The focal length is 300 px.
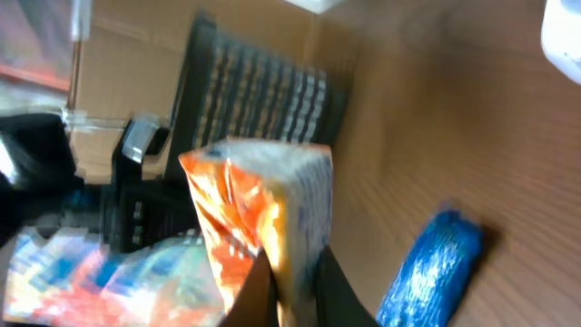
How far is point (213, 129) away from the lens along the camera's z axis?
0.471 metres

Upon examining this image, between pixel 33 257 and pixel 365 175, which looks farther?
pixel 33 257

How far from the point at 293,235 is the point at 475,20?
1.072ft

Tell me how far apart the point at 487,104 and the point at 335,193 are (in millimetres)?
273

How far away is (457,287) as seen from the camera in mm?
231

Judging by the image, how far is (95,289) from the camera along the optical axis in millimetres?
964

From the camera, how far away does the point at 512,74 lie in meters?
0.241

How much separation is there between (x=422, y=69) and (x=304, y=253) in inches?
13.51

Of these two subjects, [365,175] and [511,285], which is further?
[365,175]

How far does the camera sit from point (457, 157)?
0.276 meters

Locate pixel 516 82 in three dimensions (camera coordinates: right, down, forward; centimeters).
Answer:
(18.6, -6.5, 23.6)

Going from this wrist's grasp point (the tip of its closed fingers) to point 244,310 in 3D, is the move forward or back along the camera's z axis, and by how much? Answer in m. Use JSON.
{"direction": "back", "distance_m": 0.037}

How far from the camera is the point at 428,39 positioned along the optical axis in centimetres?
35.3

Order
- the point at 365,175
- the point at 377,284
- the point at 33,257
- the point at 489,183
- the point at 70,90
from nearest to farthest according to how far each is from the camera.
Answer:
1. the point at 489,183
2. the point at 377,284
3. the point at 365,175
4. the point at 70,90
5. the point at 33,257

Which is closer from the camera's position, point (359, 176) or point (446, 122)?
point (446, 122)

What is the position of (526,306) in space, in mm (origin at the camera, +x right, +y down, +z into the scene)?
(159, 96, 194)

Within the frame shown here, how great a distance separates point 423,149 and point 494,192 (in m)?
0.096

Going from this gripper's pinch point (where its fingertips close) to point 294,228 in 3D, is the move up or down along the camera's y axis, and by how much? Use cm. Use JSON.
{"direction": "up", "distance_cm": 1.8}

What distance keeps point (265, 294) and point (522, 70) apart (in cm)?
27.8

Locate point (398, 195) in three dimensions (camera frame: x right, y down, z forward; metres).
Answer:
(0.128, 0.039, 0.343)

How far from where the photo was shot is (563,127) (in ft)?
0.652

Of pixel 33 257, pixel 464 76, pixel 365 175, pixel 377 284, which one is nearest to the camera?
pixel 464 76

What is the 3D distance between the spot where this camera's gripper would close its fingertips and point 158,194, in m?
0.198

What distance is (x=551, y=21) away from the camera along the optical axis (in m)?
0.158

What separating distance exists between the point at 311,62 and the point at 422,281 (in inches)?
26.30

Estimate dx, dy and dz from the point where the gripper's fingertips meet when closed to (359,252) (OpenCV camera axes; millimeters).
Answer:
(95, 84, 296)

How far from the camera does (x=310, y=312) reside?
0.271ft
